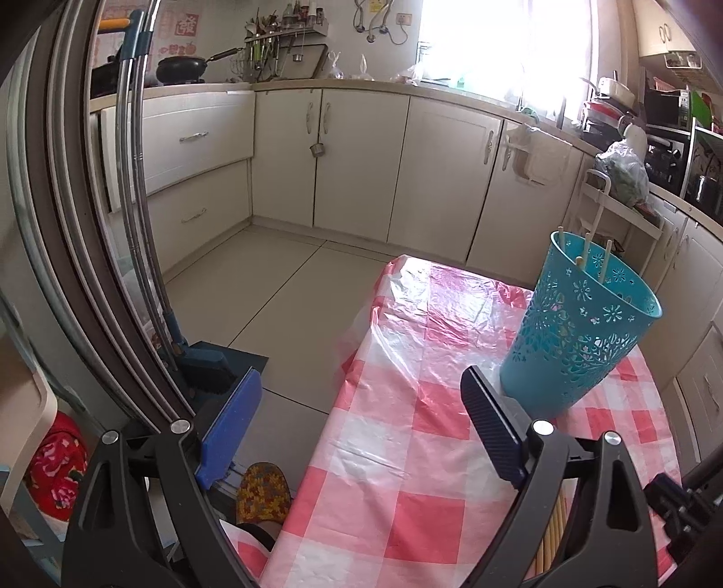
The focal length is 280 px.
Input: Please tell me the depth of pixel (352,314) as seen from the camera.
A) 50.1 centimeters B) 97.6 centimeters
Output: B
Input: What distance is pixel (286,164) from the camera at?
A) 116.6 centimeters B) 65.9 centimeters C) 206.5 centimeters
Output: A
Input: depth of pixel (524,180)
A) 57.0 centimeters B) 23.2 centimeters C) 36.4 centimeters D) 89.3 centimeters
Output: D
Input: which is deeper pixel (393,402) or pixel (398,283)
A) pixel (393,402) B) pixel (398,283)
Output: B
Input: What is the true 3D distance from pixel (524,180) to pixel (398,283)?
A) 90.2 centimeters B) 49.0 centimeters
Output: A
Input: Compute the norm of the vector from pixel (341,452) to pixel (393,402).
A) 4.6 centimeters B) 6.8 centimeters C) 3.1 centimeters D) 9.9 centimeters
Output: B
